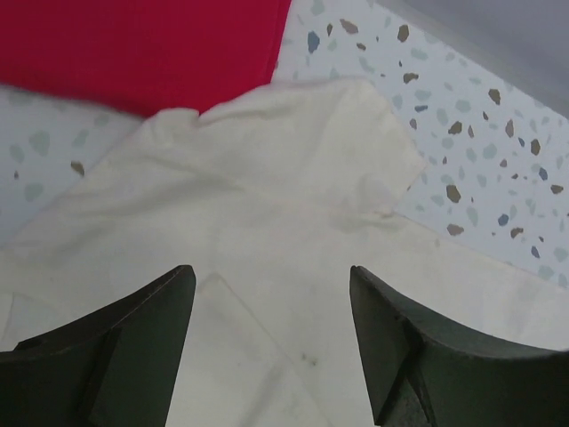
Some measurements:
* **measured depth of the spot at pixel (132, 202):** 0.280 m
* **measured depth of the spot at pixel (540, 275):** 0.387 m
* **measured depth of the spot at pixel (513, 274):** 0.377 m
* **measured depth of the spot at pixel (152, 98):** 0.270 m
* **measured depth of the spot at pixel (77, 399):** 0.066 m
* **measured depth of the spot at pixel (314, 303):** 0.315 m
